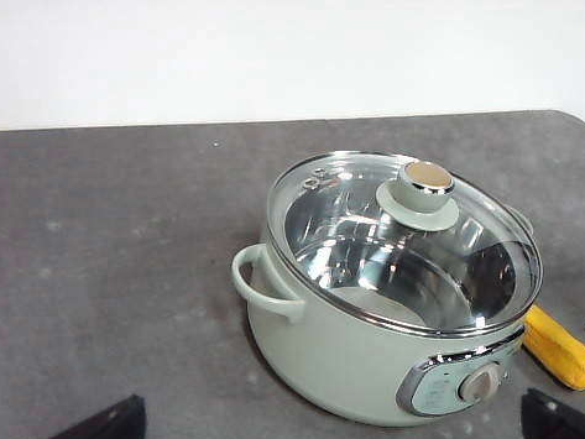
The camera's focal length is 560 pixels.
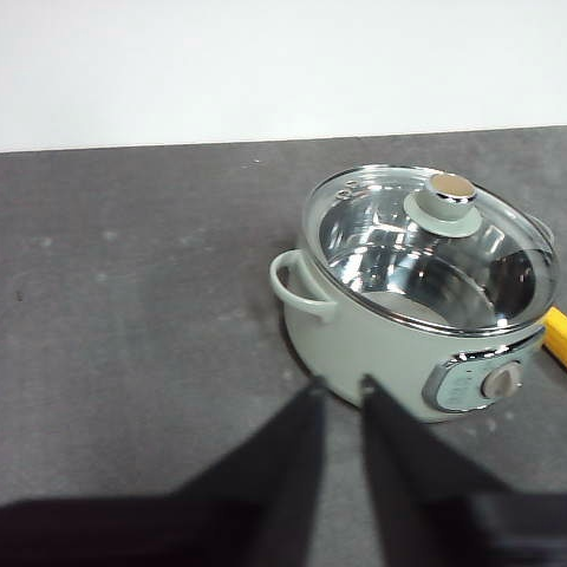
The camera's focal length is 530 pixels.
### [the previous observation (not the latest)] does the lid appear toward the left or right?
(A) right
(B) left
A

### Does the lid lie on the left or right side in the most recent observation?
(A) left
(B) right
B

